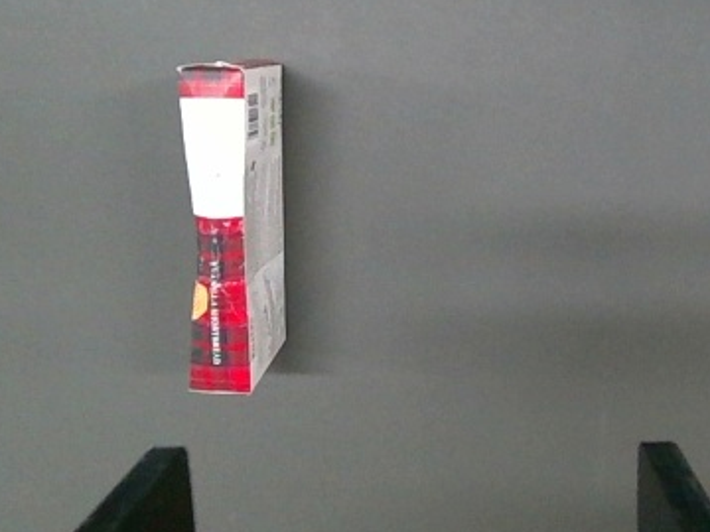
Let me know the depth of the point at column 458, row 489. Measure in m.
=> Around 0.601 m
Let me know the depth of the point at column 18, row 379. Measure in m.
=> Around 0.620 m
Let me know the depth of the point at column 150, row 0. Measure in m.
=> Around 0.526 m
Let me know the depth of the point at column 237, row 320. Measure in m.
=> Around 0.482 m
